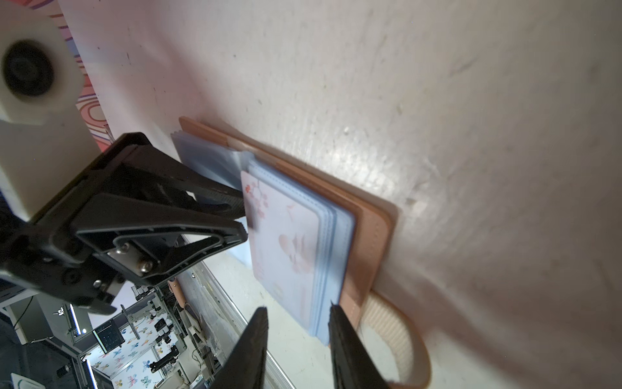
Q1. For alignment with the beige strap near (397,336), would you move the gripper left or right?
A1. right

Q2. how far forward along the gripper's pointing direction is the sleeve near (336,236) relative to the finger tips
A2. about 1.8 centimeters

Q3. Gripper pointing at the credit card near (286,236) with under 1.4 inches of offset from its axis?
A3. yes

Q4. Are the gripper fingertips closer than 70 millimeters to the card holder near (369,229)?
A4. yes

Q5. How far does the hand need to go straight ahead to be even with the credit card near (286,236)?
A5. about 3.9 centimeters

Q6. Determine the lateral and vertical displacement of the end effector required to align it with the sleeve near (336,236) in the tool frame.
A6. 1.5 centimeters right, 2.8 centimeters up

